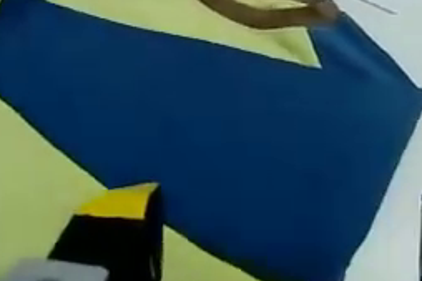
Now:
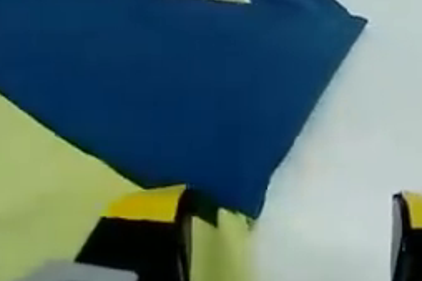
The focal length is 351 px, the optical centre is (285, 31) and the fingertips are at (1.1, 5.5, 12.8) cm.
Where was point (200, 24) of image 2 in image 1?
[268, 86]
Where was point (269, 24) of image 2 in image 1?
[340, 92]
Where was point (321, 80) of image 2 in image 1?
[392, 158]
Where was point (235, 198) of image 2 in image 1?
[318, 277]
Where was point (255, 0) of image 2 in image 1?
[325, 65]
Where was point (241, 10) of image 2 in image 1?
[312, 75]
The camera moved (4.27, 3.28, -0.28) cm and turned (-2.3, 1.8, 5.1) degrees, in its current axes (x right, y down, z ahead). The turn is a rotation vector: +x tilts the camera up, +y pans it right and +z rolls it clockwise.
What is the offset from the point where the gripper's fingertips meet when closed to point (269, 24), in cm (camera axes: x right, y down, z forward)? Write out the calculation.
In image 1: (340, 92)
Lens distortion: small
Corrected for the turn = (340, 92) rotated by (2.3, -1.8, -5.1) degrees = (333, 73)
Parallax in x = 333 − 269 = 64 px
Pixels from centre = 333 − 285 = 48 px
Depth = (focal length × move right − pixels from centre × move ahead) / parallax = (351 × 4.27 − 48 × (-0.28)) / 64 = (1498.77 − (-13.44)) / 64 = 1512.21 / 64 = 23.6 cm
Right of the camera = (x − centre x) × depth / focal length = (269 − 285) × 23.6 / 351 = -1.1 cm
Down from the camera = (y − centre y) × depth / focal length = (24 − 31) × 23.6 / 351 = -0.5 cm
From the fingertips = (right, down, depth) − fingertips = (-1.1, -0.5, 23.6) − (1.1, 5.5, 12.8) = (-2.2, -6.0, 10.8) cm
Between the fingers? no
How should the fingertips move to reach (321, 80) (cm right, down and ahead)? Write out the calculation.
In image 1: (392, 158)
Lens distortion: too large to triangulate
Depth ≈ 19.8 cm
Right of the camera = (x − centre x) × depth / focal length = (321 − 285) × 19.8 / 351 = 2.0 cm
Down from the camera = (y − centre y) × depth / focal length = (80 − 31) × 19.8 / 351 = 2.8 cm
From the fingertips = (right, down, depth) − fingertips = (2.0, 2.8, 19.8) − (1.1, 5.5, 12.8) = (0.9, -2.7, 7.0) cm
Between the fingers? no
